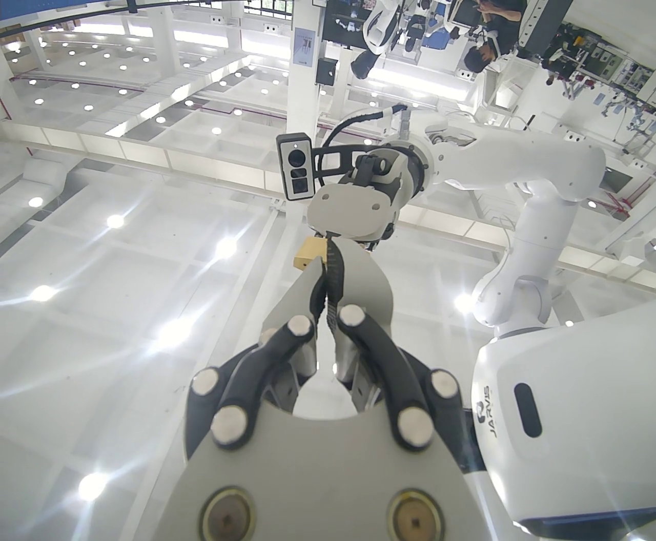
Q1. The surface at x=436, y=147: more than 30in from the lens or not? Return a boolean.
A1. False

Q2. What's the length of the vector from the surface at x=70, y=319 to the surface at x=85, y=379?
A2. Looks like 943mm.

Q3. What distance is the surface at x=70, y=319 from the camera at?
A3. 3321mm, roughly.

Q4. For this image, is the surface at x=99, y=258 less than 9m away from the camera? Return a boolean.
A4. True

